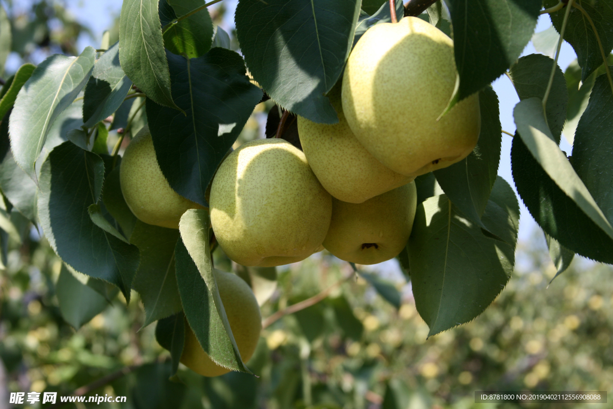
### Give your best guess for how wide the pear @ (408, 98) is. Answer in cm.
7.8cm

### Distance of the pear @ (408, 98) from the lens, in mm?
315mm

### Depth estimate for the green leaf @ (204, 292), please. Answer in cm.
37.7cm

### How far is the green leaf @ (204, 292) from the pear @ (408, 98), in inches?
6.5in

